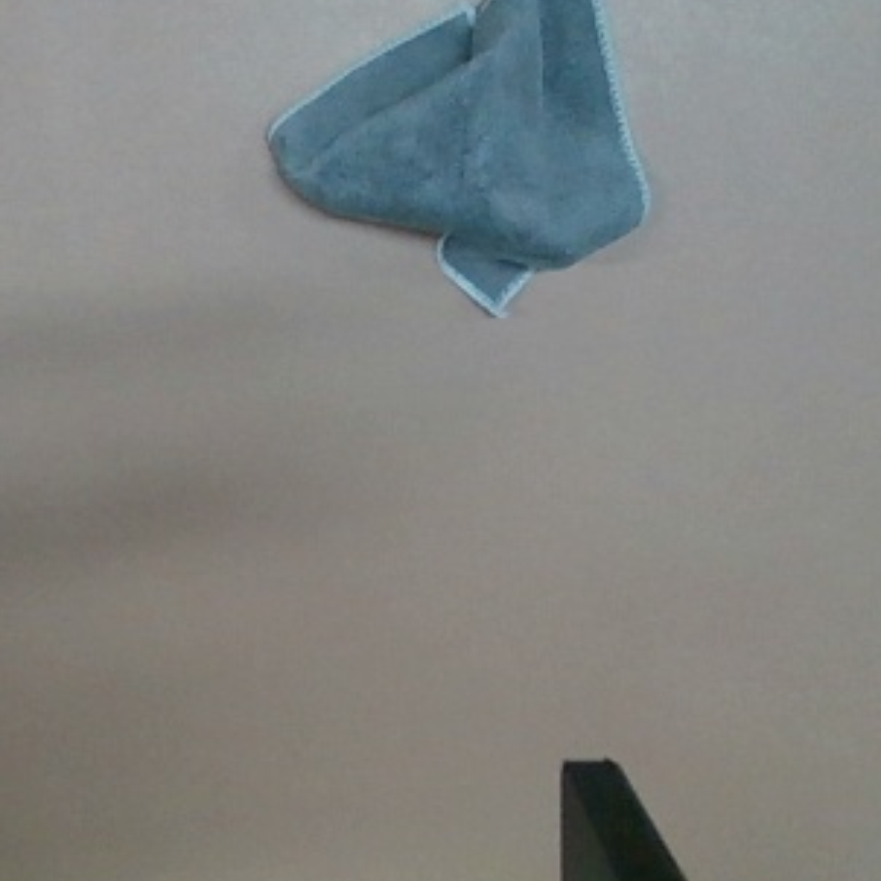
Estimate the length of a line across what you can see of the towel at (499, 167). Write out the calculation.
Real span ≈ 14.2 cm
Edge pixels: (412, 36), (565, 267)
Apparent span = √((565 − 412)² + (267 − 36)²) = 277 px
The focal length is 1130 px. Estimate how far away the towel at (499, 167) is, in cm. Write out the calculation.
Distance = focal length × real span / apparent span = 1130 × 14.2 / 277 = 57.9 cm
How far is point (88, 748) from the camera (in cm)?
65.8
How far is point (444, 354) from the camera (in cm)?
61.2
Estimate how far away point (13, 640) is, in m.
0.646
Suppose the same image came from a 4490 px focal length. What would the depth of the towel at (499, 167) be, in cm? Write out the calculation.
Distance = focal length × real span / apparent span = 4490 × 14.2 / 277 = 230.2 cm
